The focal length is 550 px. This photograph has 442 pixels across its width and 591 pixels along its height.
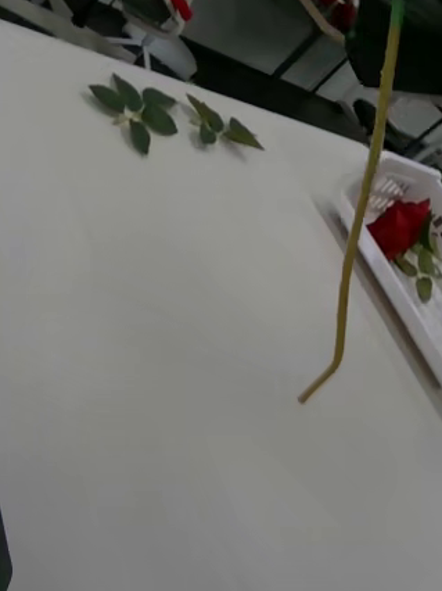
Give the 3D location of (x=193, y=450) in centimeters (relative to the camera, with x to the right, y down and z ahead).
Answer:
(-1.9, 11.1, 40.9)

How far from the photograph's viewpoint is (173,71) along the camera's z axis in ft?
8.081

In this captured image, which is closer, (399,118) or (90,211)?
(90,211)

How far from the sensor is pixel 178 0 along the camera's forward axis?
148.3cm

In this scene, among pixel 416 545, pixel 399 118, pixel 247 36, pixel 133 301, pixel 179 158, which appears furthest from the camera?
pixel 399 118

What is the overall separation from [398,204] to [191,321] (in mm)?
523

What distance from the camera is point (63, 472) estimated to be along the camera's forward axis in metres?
0.336

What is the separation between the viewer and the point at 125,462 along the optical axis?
0.366m

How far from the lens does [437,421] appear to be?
0.688 meters

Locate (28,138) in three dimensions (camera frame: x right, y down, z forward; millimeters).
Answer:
(-166, -136, 465)

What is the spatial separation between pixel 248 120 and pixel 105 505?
0.620 meters

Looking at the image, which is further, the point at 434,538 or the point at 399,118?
the point at 399,118

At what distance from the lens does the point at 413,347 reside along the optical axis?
76.4 centimetres

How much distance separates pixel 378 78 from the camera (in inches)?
7.97

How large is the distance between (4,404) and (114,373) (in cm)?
8.3

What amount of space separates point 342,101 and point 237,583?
406.5 centimetres

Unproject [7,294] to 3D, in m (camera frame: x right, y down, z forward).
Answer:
(-0.142, -0.001, 0.372)

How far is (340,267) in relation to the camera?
2.443 feet

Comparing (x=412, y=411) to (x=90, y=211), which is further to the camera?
(x=412, y=411)

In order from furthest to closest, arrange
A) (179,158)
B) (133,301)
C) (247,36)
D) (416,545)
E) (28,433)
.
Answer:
(247,36) → (179,158) → (416,545) → (133,301) → (28,433)

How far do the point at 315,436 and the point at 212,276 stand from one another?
17.7 centimetres

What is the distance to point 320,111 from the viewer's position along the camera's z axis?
362.0 cm

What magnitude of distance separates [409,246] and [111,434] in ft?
1.903
